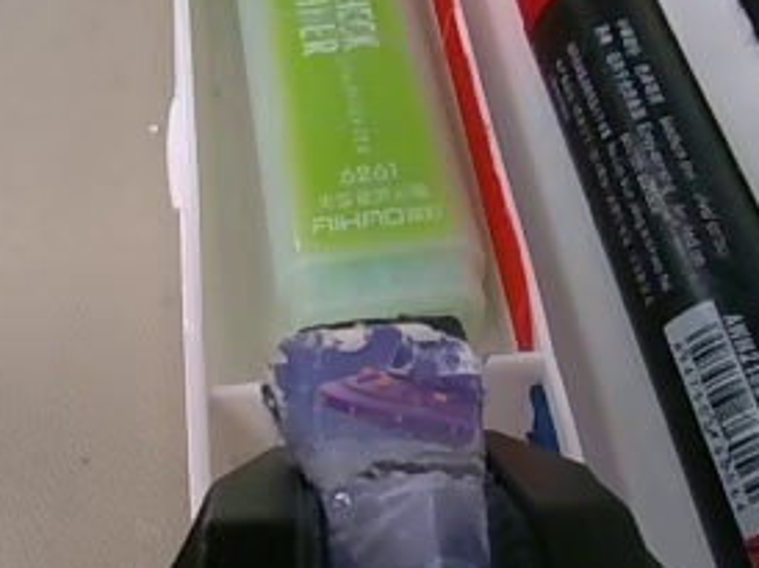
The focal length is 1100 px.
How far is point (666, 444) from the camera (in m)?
0.13
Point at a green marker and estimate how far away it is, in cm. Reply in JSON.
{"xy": [364, 192], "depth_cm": 13.4}
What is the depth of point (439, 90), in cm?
14.8
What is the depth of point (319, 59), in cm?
14.7
